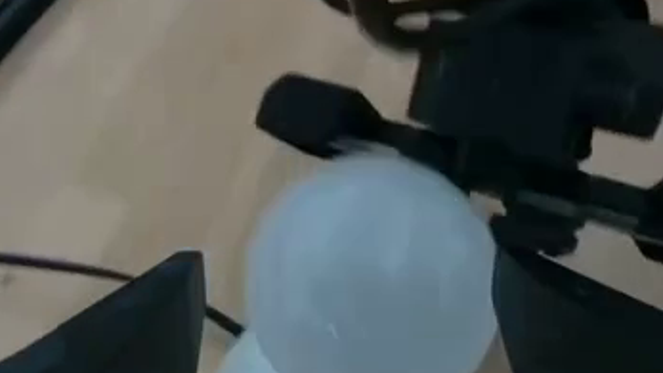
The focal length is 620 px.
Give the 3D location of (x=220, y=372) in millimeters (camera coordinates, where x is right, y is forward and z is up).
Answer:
(-45, 251, -75)

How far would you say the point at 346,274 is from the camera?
0.476ft

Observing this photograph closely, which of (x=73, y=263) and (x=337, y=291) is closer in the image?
(x=337, y=291)

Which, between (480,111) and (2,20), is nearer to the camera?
(480,111)

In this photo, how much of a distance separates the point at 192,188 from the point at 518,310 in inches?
8.83

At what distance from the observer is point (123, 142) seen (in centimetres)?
31.4

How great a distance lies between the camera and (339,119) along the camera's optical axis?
22.3cm

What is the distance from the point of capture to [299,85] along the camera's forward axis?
0.236 metres

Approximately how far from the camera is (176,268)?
0.304 feet

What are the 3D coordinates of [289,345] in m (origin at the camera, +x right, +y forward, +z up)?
(-0.010, 0.148, -0.038)

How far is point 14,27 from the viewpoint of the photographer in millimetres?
359

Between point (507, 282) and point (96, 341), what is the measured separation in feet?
0.213

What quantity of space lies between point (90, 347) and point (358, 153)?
16.9 cm

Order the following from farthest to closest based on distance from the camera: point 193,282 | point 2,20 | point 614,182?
point 2,20 > point 614,182 > point 193,282

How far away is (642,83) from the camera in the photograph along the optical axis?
16.1cm

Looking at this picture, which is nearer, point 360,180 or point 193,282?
point 193,282

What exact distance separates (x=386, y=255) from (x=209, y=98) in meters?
0.218

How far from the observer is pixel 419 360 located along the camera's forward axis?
0.147 m

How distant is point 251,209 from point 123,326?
222 mm

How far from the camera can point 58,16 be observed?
377 mm

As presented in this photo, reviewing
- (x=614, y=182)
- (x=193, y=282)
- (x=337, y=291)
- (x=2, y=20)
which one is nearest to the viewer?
(x=193, y=282)

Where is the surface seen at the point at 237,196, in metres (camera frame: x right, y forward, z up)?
(-0.046, 0.298, -0.005)

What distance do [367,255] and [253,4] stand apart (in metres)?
0.281
